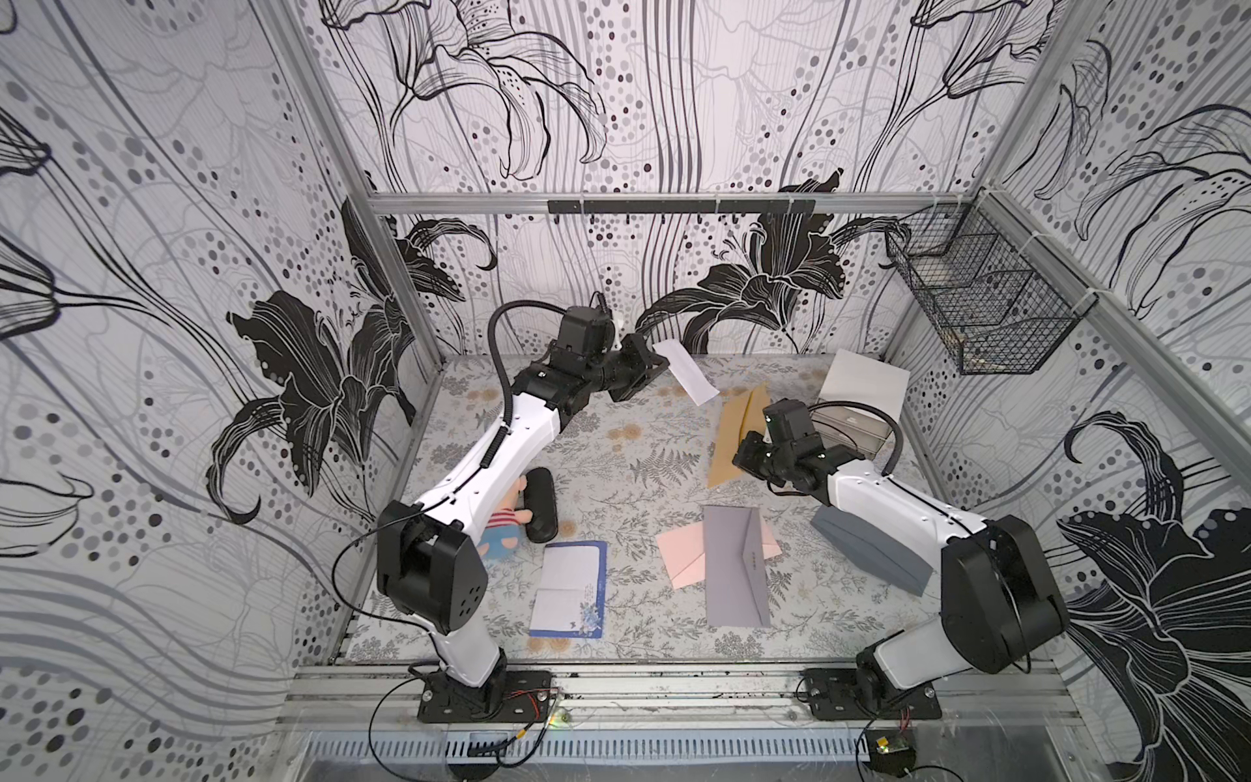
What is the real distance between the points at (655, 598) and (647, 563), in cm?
6.5
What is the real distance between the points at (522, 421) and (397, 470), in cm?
70.0
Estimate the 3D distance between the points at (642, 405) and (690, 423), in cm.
12.6
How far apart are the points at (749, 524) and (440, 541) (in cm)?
62.4
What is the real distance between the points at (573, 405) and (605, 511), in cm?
43.2
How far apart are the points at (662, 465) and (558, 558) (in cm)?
28.8
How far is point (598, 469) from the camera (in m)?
1.024
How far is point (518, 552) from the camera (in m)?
0.908
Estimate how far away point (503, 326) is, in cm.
119.4
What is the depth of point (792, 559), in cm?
89.6
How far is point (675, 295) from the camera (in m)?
1.133
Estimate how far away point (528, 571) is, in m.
0.886
